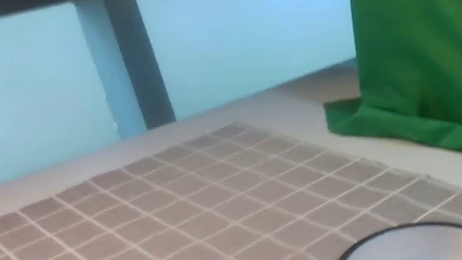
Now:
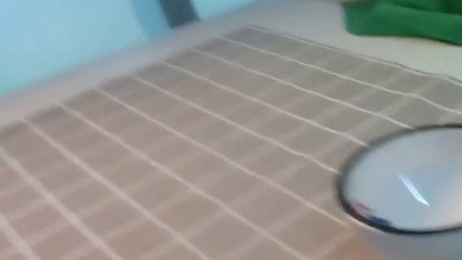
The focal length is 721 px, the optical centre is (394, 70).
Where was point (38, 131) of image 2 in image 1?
[32, 222]
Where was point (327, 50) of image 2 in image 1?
[311, 148]
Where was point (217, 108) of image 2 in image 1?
[206, 202]
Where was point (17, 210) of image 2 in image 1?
out of view
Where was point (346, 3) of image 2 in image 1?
[328, 104]
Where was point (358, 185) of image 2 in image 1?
out of view
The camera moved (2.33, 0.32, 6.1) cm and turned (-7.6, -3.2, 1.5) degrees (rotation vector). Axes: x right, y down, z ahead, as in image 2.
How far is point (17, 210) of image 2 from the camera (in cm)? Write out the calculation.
Same point in image 1: out of view, so can't triangulate
Depth by eye ≈ 57.1 cm
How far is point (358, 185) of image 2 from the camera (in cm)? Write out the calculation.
Same point in image 1: out of view, so can't triangulate
Depth by eye ≈ 42.7 cm
